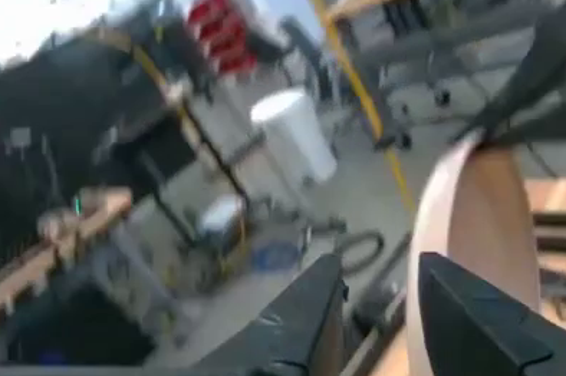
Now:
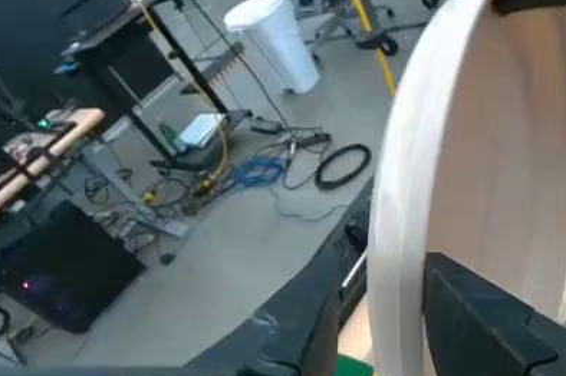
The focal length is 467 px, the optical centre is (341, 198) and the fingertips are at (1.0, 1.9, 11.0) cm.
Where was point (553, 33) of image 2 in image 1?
[511, 181]
